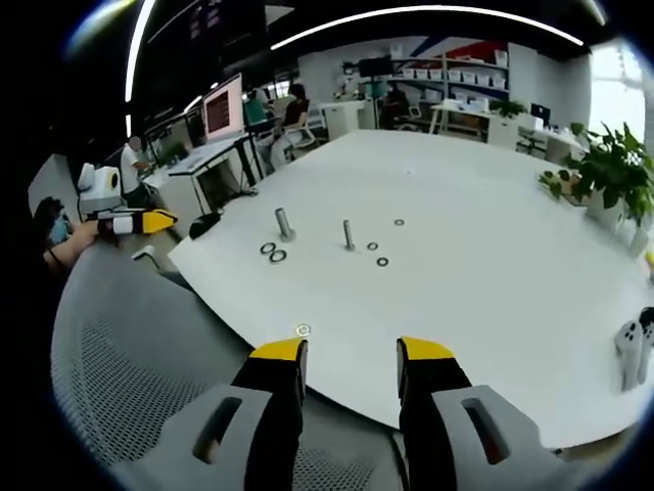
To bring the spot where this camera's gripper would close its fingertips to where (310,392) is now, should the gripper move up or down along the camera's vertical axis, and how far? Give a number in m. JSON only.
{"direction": "down", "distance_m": 0.121}

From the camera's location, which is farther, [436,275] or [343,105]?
[343,105]

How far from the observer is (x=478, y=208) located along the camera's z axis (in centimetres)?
43.5

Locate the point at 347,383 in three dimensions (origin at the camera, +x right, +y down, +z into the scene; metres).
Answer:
(0.006, 0.162, 0.216)

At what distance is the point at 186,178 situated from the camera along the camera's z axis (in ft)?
5.189

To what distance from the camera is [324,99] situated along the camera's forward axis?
174.18 inches

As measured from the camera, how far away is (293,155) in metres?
2.499

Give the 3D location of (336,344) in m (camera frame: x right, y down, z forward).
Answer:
(-0.007, 0.129, 0.259)

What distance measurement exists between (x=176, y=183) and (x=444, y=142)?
2131mm

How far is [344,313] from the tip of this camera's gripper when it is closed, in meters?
0.171

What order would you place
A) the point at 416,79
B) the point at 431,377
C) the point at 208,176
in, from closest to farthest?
the point at 431,377
the point at 208,176
the point at 416,79

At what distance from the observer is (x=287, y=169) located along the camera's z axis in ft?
2.586

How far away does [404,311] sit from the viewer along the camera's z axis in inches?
11.02

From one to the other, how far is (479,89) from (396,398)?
18.524 feet

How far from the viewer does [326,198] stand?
0.548 meters

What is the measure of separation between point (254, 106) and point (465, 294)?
7.155ft

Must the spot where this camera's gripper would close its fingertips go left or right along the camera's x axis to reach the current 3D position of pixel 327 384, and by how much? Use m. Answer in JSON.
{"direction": "left", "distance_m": 0.029}

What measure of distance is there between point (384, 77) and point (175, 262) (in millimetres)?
6147

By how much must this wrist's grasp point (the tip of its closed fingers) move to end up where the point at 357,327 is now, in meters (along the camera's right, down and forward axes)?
(0.008, 0.056, 0.145)

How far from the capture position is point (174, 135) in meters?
3.003

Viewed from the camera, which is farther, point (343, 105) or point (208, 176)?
point (343, 105)

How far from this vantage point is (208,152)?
63.9 cm

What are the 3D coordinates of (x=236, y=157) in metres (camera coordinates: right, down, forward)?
(-1.132, -0.933, 1.985)

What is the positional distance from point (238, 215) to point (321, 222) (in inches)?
10.72

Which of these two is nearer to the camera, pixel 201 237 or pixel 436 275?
pixel 436 275

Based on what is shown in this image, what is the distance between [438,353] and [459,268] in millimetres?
281

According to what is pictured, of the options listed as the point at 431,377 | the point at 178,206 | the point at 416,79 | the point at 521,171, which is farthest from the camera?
the point at 416,79
